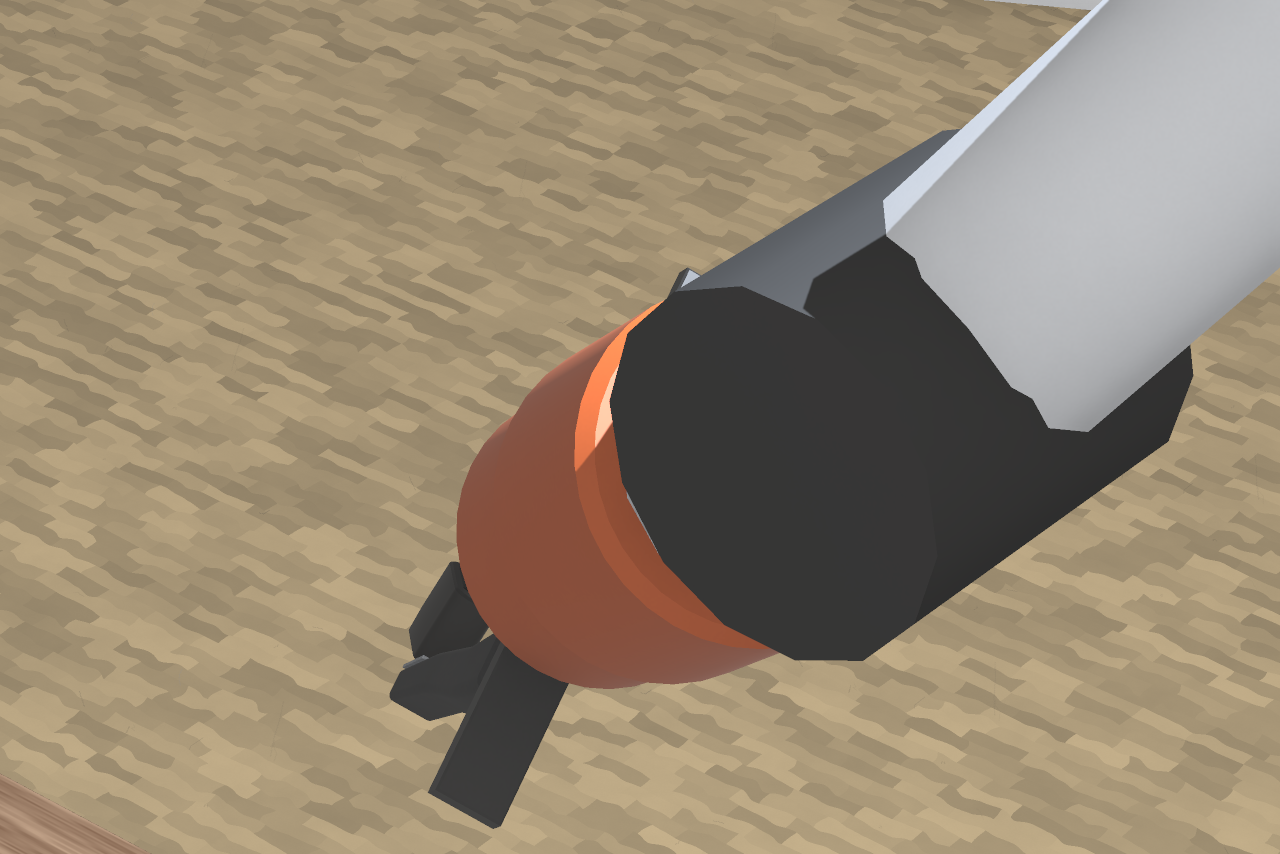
Question: As seen in the photo, which lies farther from the camera: the point at (419, 713) or the point at (1136, 518)?
Answer: That's the point at (1136, 518).

Question: how far apart the point at (912, 470) and the point at (982, 100)
I need it in cm.
Answer: Somewhere around 282 centimetres.

Question: Could you estimate how far the point at (883, 157) is from the camera? I need it in cm.
Answer: Roughly 346 centimetres from the viewpoint.

Question: What distance is the point at (964, 122) from the camera at? I need it in cm.
Answer: Roughly 351 centimetres from the viewpoint.

Question: Along the viewing direction, how far away is the point at (1031, 542)? I need it in cm.
Answer: It's roughly 301 centimetres from the lens.

Question: how far away is the point at (419, 713) from the point at (964, 122)
I need it in cm.
Answer: Estimated: 254 centimetres.

